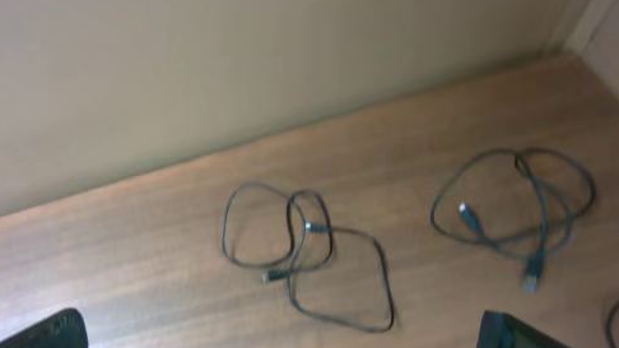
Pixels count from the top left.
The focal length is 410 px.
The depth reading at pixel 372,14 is fifty-one centimetres.
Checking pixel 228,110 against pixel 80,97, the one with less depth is pixel 80,97.
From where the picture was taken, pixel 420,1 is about fifty-one centimetres away.
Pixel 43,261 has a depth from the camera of fifty-five centimetres.
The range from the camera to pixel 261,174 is fifty-eight centimetres.
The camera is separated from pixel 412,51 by fifty-seven centimetres.
